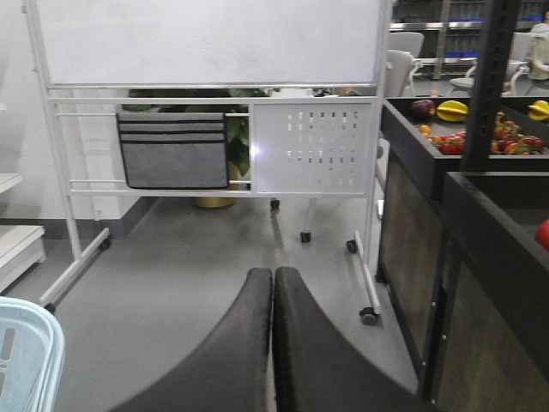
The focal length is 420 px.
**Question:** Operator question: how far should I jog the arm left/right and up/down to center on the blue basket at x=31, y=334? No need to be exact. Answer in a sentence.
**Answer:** Before approaching the blue basket at x=31, y=334, the arm must first move 211 mm left and 182 mm down.

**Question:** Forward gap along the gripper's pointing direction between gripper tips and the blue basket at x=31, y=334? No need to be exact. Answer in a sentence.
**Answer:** Along where the gripper points, the separation between its tips and the blue basket at x=31, y=334 is 209 mm.

